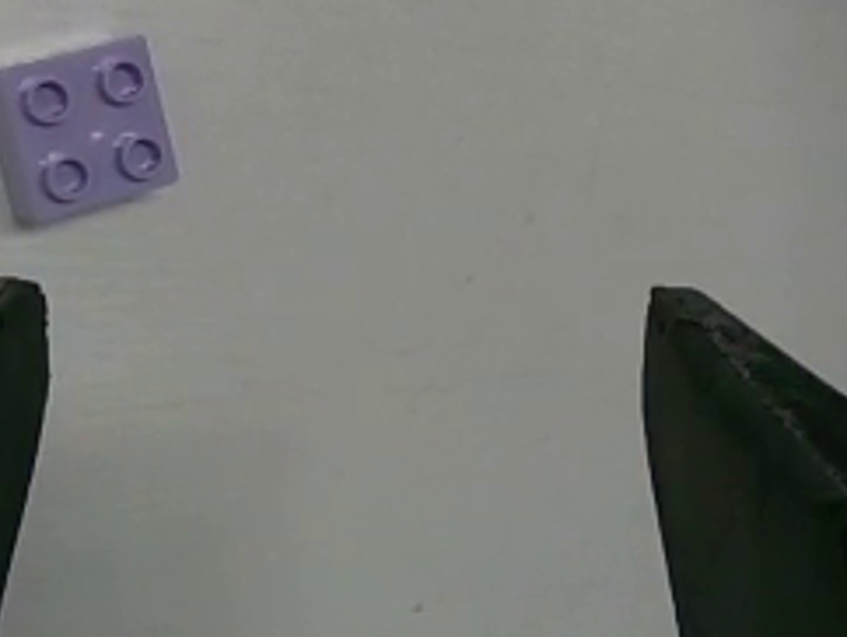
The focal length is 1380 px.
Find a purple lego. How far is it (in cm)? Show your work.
Location: (82, 138)
Edge pixels: (61, 56), (98, 209)
Size in pixels = √((98 - 61)² + (209 - 56)²) = 157 px
True size ≈ 3.2 cm
Distance = focal length · true size / size in pixels = 1380 · 3.2 / 157 = 28.1 cm
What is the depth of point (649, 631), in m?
0.379
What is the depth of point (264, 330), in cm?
31.9
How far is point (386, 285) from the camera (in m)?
0.334
